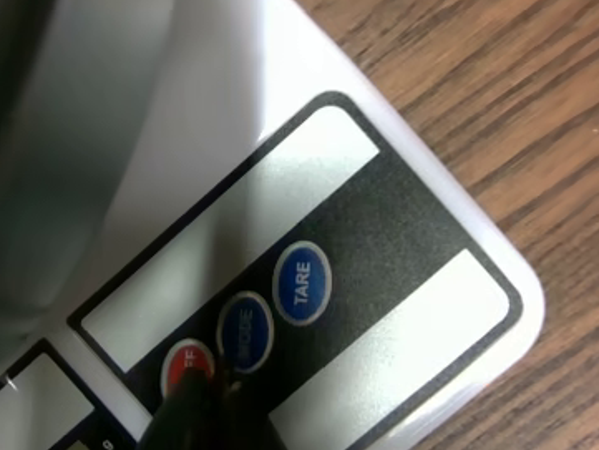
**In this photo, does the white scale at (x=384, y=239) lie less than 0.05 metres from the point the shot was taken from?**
Nope

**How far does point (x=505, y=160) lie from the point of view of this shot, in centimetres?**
It's about 12.2 centimetres away.

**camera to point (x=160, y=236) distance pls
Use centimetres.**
10.0 centimetres, roughly.

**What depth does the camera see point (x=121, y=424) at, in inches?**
Somewhere near 4.0 inches.

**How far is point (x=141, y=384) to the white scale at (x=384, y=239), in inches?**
That's roughly 2.1 inches.

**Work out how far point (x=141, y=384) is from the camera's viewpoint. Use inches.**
Approximately 4.0 inches.

